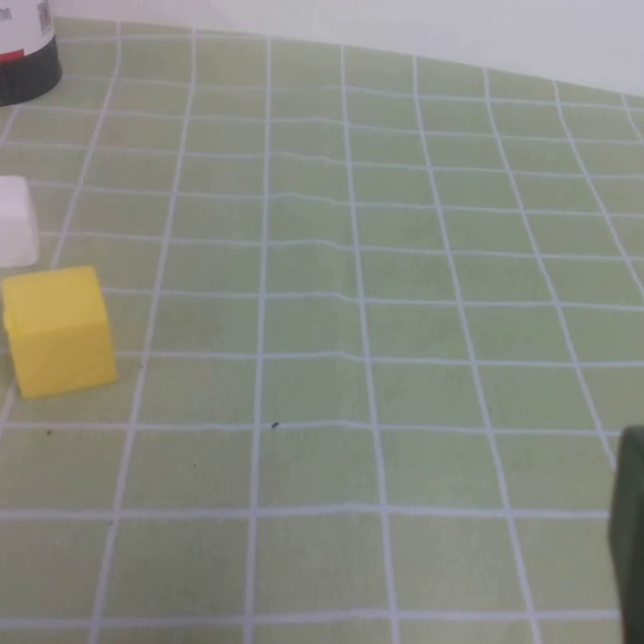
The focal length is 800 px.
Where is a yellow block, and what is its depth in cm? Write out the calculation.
Position in the image: (57, 329)
Edge pixels: (47, 271), (67, 390)
Span in pixels = √((67 - 47)² + (390 - 271)²) = 121 px
Real span ≈ 4.8 cm
Distance = focal length × real span / span in pixels = 800 × 4.8 / 121 = 31.7 cm
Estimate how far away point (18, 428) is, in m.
0.311
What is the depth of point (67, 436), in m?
0.311
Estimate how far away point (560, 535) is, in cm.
30.9
